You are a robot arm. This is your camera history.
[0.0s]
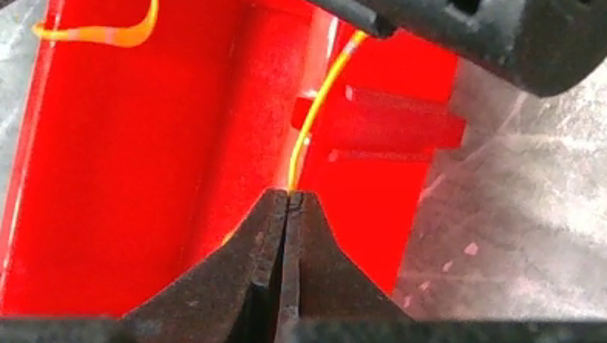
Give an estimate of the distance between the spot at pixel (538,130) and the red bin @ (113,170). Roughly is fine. 15 cm
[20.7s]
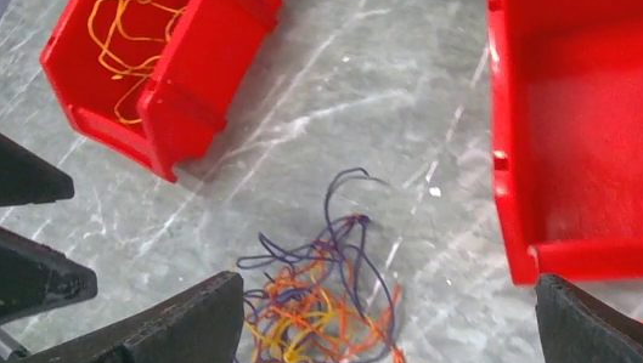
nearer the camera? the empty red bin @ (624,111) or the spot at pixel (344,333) the empty red bin @ (624,111)
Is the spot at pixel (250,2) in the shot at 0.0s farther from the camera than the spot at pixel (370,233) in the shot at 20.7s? no
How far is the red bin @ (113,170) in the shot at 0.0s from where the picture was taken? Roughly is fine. 25 cm
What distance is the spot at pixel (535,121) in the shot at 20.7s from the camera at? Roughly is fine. 32 cm
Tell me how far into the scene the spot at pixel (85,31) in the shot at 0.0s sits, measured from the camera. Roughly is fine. 22 cm
